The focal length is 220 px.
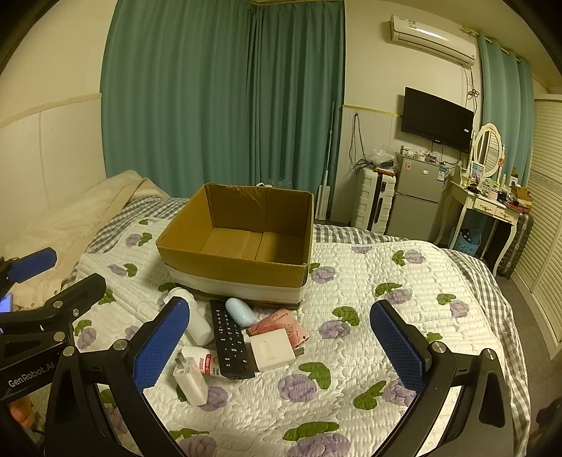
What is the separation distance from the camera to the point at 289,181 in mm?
2209

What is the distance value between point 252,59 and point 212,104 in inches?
33.93

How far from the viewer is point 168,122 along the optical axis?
3.652 ft

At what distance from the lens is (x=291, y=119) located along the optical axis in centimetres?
192.9

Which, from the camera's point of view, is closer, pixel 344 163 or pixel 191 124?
pixel 191 124

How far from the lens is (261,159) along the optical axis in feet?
7.268

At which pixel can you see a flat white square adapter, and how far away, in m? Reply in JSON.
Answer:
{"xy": [272, 349], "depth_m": 0.252}

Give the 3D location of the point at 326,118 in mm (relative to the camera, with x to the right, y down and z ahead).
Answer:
(439, -1134, 1853)

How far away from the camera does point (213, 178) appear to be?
5.557 ft

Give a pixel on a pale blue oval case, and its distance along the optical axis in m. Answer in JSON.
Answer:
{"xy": [240, 311], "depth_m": 0.297}

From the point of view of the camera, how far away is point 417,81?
4.250 ft

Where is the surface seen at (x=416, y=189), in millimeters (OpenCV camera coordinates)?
(1059, -367, 1430)

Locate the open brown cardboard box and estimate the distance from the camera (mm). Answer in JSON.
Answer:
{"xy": [239, 260], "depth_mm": 265}

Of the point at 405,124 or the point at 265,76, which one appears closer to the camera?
the point at 405,124

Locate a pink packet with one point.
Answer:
[281,325]

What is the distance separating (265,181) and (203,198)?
198.1cm

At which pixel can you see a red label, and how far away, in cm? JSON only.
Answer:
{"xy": [207, 364], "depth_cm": 22.7}

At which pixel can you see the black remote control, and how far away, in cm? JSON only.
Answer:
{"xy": [230, 339], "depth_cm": 25.2}

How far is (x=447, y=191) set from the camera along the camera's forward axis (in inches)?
61.47

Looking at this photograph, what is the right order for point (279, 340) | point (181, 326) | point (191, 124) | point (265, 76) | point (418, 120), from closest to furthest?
point (181, 326), point (279, 340), point (191, 124), point (418, 120), point (265, 76)

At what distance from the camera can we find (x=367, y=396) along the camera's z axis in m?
0.174

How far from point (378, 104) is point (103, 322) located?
2225 millimetres

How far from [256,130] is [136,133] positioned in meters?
1.350
